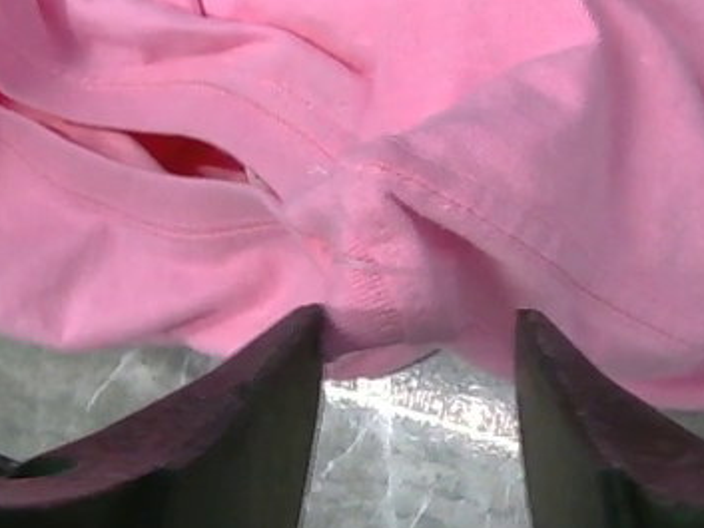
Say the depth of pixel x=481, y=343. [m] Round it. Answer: Looks like 0.16m.
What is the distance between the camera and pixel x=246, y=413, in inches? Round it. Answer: I'd say 4in.
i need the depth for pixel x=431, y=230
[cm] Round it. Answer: It's roughly 14cm from the lens.
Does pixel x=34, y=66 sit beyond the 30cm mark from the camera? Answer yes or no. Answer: No.
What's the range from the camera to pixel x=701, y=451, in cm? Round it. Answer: About 8cm.
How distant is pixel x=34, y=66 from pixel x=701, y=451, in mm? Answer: The distance is about 234mm.
